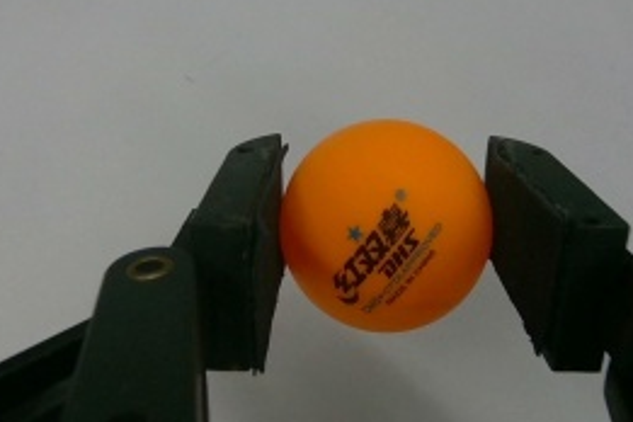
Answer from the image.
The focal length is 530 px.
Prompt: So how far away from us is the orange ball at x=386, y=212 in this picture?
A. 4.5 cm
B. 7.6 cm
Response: B

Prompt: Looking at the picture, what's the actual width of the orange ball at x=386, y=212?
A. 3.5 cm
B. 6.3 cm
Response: A

